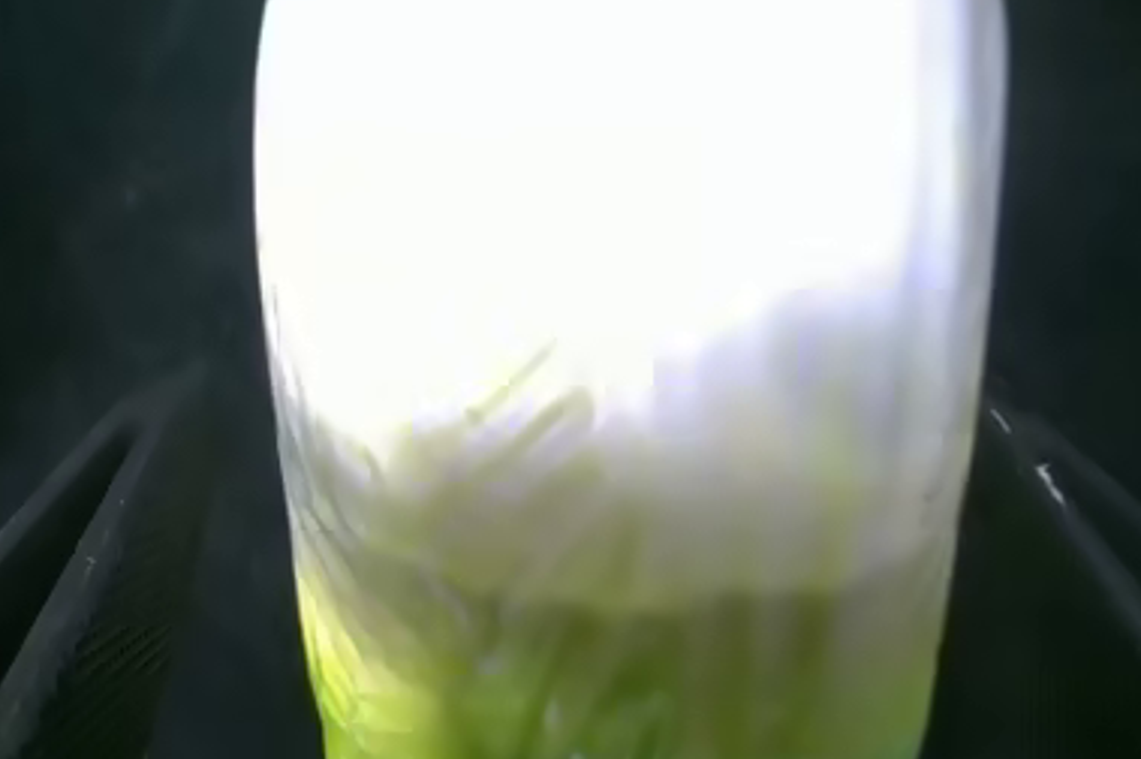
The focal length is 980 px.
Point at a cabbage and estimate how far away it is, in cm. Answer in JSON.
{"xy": [624, 124], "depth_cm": 8.7}
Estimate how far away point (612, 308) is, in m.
0.09
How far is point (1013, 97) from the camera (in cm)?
13.6
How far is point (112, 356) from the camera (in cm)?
15.6
